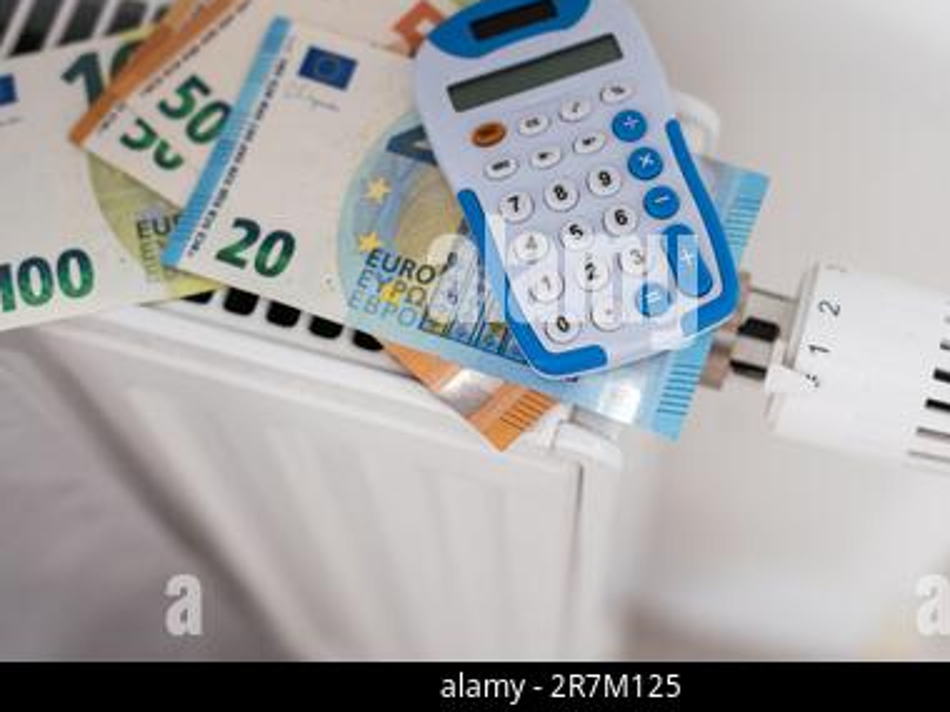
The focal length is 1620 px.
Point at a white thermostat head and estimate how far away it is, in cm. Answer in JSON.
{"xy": [903, 375], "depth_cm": 42.3}
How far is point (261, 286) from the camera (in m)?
0.434
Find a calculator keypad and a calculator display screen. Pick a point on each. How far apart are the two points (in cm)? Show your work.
Calculator keypad: pixel (593, 216), depth ≈ 42.2 cm
Calculator display screen: pixel (533, 73), depth ≈ 44.3 cm
Offset in the image plane ≈ 4.3 cm
Depth offset = 44.3 − 42.2 = 2.1 cm
Straight-line distance = √(offset in the image plane² + depth offset²) = √(4.3² + 2.1²) = 4.8 cm
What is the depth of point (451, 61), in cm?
44.5
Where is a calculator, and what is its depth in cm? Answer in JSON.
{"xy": [576, 178], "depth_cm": 42.6}
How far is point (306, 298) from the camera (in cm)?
43.2
